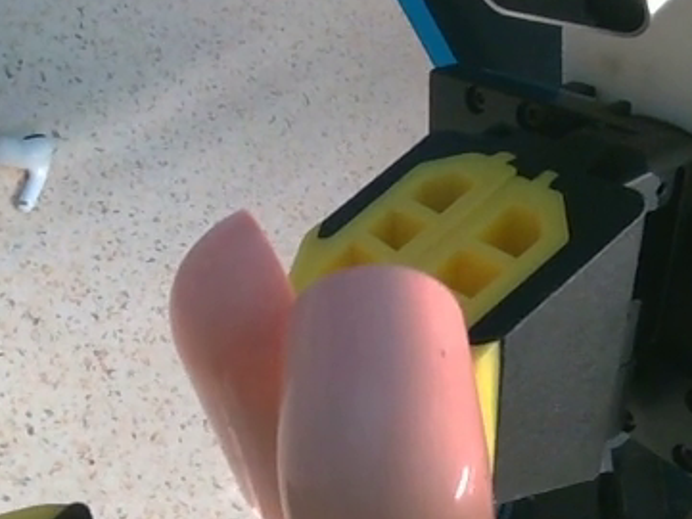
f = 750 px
please estimate depth for the surface at (64, 98)
It's roughly 343 mm from the lens.
Give me the direct distance from the surface at (64, 98) to the surface at (522, 481).
They're about 289 mm apart.
Need depth of the pink case at pixel (376, 466) from the camera.
It's roughly 62 mm from the lens.
